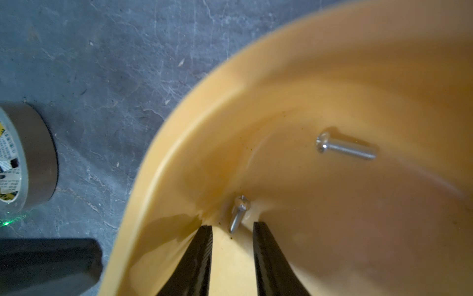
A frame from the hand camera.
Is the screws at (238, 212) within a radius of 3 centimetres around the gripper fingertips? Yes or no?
Yes.
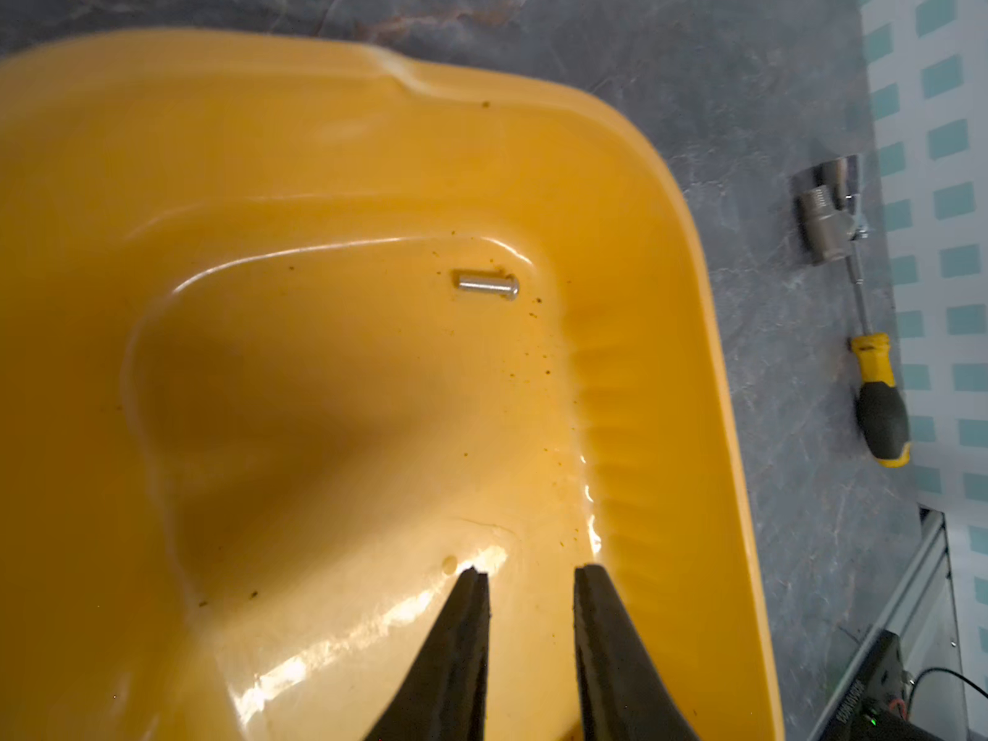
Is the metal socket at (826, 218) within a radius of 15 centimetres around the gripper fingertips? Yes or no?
No.
